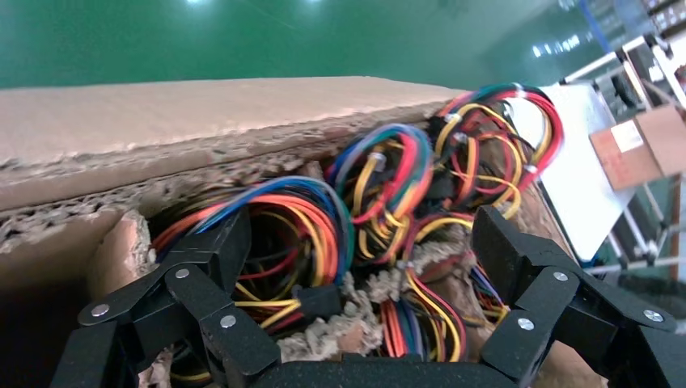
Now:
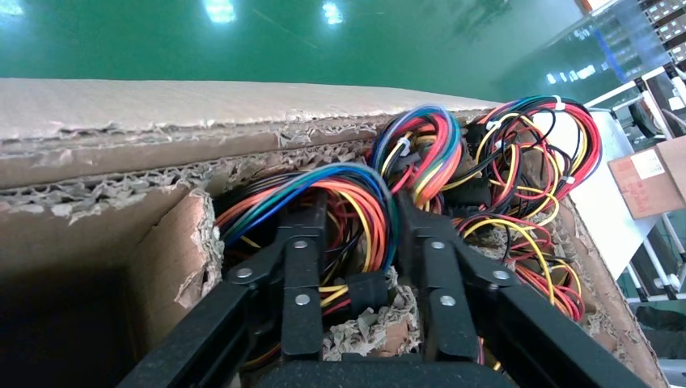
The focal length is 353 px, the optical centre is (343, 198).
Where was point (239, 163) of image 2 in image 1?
[170, 183]
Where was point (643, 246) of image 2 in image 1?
[623, 215]
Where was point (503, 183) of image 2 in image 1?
[464, 177]
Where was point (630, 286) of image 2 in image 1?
[612, 255]
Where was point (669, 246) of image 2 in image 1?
[649, 215]
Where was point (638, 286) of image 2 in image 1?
[619, 254]
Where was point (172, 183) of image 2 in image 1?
[95, 211]
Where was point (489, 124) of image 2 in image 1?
[447, 117]
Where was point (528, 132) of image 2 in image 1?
[491, 122]
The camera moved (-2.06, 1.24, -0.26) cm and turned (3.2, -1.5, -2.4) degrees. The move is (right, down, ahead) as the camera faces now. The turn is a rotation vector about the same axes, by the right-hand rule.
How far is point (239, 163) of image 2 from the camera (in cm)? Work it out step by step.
Same point in image 1: (170, 183)
Lens distortion: small
Corrected for the turn = (170, 183) rotated by (-3.2, 1.5, 2.4) degrees = (182, 196)
Disparity in x = 182 - 239 = -57 px
Pixels from centre = 182 - 343 = -161 px
Depth = (focal length × move right - pixels from centre × move ahead) / disparity = (353 × (-2.06) - (-161) × (-0.26)) / (-57) = (-727.18 - 41.86) / (-57) = -769.04 / (-57) = 13.5 cm
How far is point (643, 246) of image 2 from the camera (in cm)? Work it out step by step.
Same point in image 1: (623, 215)
Lens distortion: small
Corrected for the turn = (623, 215) rotated by (-3.2, 1.5, 2.4) degrees = (639, 248)
Disparity in x = 639 - 643 = -4 px, too small to triangulate
Depth ≈ 182.7 cm
